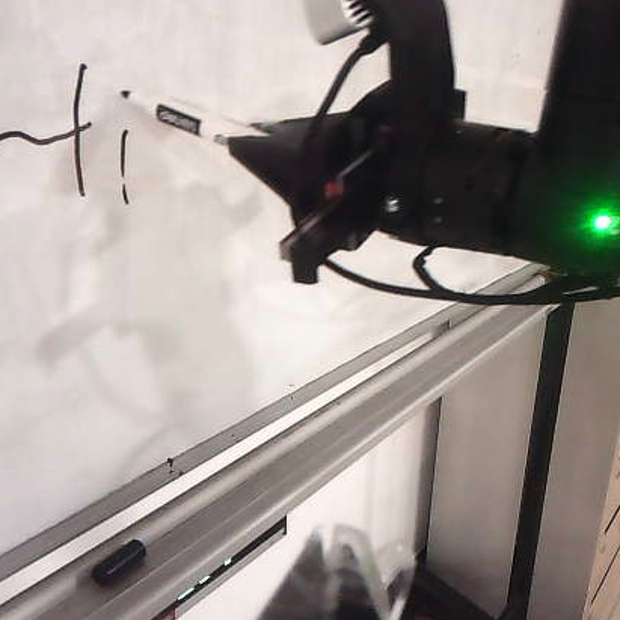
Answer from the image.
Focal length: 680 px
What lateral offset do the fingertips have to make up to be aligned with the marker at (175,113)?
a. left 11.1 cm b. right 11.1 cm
a.
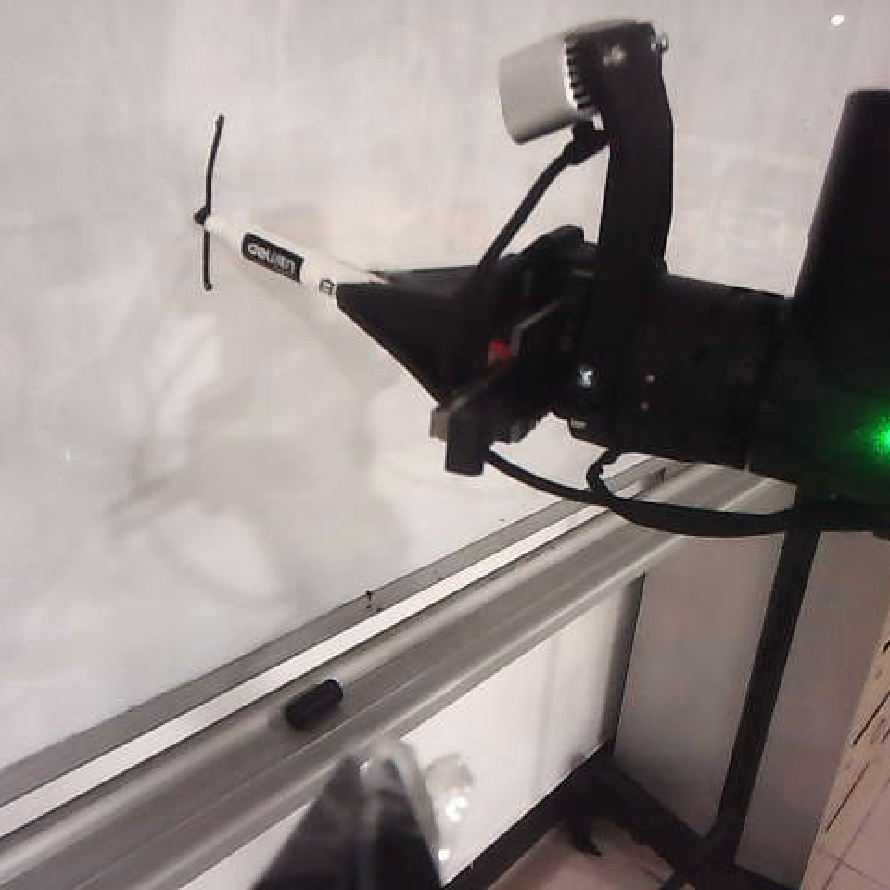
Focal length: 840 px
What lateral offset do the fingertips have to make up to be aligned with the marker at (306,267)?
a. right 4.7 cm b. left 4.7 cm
b.
